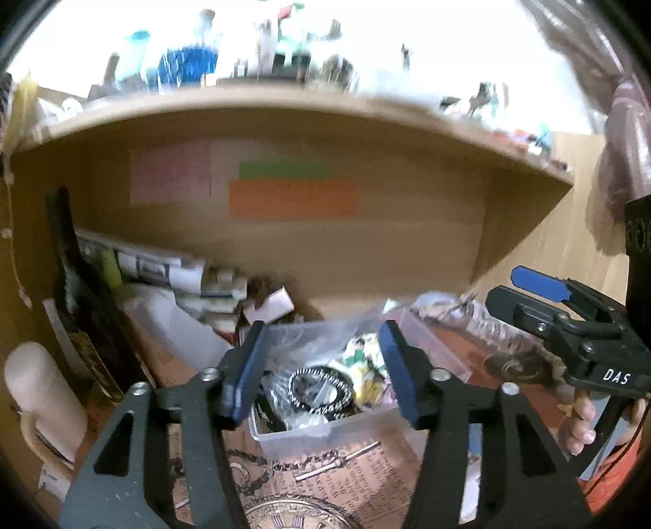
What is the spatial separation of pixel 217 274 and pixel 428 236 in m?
0.393

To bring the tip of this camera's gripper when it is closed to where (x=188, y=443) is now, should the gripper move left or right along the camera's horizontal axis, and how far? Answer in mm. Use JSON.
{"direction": "left", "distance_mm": 34}

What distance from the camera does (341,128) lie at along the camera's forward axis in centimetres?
24.0

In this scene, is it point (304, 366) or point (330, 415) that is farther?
point (304, 366)

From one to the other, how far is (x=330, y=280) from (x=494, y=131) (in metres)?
0.355

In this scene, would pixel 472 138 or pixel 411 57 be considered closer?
pixel 472 138

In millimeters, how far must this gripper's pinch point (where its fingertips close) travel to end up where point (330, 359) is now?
269

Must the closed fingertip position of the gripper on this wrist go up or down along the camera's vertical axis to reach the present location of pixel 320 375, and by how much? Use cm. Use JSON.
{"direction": "down", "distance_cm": 9.1}

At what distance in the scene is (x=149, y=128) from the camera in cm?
17.8

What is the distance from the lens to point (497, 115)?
0.329m

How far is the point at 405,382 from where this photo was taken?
0.078 m

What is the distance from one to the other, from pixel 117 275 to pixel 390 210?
1.419ft

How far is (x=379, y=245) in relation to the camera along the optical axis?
0.451 metres

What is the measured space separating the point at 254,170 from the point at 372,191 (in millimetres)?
197

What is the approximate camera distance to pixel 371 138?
0.293 meters

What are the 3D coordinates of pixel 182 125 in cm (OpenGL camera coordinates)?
(-14.2, 13.7, -19.1)

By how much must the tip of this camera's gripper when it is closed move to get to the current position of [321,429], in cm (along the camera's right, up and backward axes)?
(-0.3, -11.4, -5.7)

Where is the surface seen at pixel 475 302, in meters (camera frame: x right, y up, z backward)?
(0.362, -0.096, -0.518)

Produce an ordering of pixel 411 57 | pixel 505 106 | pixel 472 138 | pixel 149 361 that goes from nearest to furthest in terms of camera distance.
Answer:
pixel 472 138 < pixel 149 361 < pixel 411 57 < pixel 505 106

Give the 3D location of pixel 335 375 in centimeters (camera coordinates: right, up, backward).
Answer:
(1.2, -12.4, -25.6)

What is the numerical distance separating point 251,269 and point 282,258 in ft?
0.188

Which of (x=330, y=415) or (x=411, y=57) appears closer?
(x=330, y=415)

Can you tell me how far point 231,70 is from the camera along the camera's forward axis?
5.77 inches

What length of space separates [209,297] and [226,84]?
0.822 feet

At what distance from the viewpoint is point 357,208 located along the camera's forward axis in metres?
0.416

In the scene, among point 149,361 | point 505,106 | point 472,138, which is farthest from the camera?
point 505,106

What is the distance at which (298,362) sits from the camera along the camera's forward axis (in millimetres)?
355
